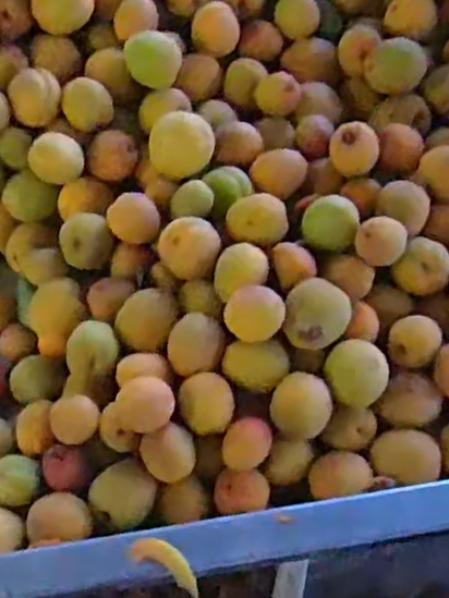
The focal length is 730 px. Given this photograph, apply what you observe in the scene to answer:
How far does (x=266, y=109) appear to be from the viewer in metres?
0.541

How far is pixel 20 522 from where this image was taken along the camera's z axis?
441 mm

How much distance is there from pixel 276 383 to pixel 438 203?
174 mm

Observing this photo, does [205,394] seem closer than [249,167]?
Yes

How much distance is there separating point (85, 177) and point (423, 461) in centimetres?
30.3

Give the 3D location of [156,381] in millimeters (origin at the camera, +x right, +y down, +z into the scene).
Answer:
(-41, 50, 437)

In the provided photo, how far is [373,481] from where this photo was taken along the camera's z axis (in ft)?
1.454

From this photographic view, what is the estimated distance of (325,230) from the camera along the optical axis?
0.483 metres

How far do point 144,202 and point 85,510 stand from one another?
20.3 centimetres

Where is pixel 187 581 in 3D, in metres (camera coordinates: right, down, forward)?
(-0.020, 0.155, 0.400)

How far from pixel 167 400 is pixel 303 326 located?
0.306 ft

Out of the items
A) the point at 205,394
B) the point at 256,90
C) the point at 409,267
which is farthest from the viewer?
the point at 256,90

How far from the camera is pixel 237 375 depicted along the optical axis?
0.457m

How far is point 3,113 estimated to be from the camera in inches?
20.81

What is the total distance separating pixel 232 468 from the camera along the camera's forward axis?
443 mm

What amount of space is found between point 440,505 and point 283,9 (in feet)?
1.263

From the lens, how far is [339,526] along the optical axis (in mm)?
419

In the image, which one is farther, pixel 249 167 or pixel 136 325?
pixel 249 167

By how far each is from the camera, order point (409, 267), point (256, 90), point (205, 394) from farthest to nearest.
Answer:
point (256, 90)
point (409, 267)
point (205, 394)

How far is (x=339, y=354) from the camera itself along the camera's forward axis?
46.2 cm

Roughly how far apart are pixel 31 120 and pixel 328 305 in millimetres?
261

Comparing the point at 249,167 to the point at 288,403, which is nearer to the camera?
the point at 288,403

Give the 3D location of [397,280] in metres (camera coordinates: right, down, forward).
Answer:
(0.114, -0.012, 0.490)
